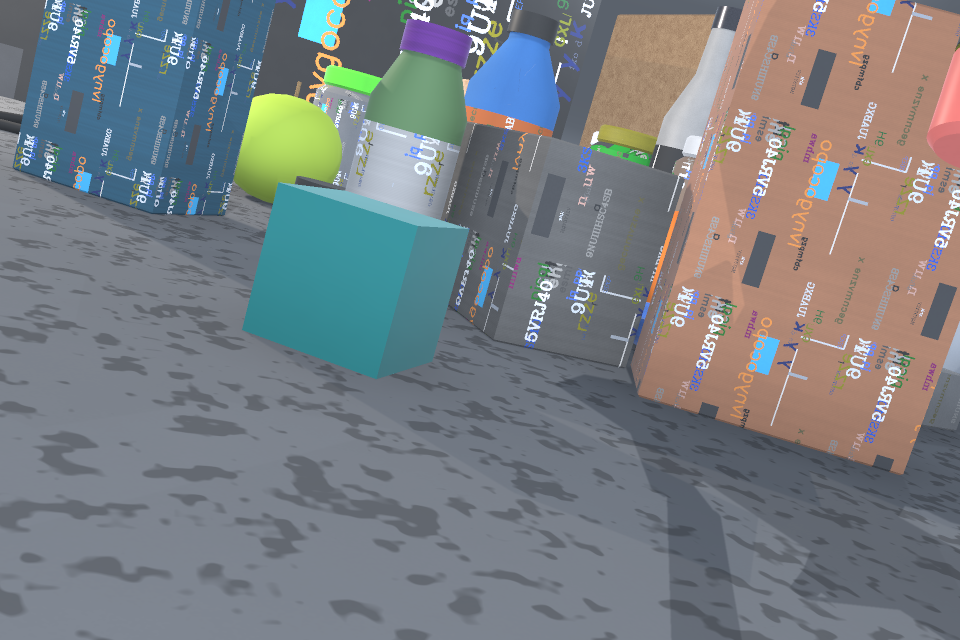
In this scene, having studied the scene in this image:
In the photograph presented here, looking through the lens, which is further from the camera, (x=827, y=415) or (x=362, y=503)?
(x=827, y=415)

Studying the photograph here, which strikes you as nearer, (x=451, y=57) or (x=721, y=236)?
(x=721, y=236)

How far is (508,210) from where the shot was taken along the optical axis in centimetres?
38.7

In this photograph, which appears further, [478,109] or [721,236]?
[478,109]

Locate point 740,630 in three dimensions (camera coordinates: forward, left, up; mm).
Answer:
(169, -45, -54)

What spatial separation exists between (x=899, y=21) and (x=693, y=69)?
1681 millimetres

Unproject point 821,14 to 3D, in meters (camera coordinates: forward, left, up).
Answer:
(0.324, -0.114, 0.102)

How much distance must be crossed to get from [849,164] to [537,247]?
114mm

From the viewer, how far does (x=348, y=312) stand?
269 millimetres

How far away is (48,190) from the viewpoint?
1.411 feet

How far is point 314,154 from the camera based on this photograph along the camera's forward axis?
2.004ft

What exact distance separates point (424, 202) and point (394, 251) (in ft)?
0.53

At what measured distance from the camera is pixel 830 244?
33.4 centimetres

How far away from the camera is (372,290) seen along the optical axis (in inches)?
10.49

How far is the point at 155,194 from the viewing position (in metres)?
0.45

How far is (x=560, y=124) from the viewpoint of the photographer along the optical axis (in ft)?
3.92

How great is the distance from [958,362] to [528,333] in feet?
1.28
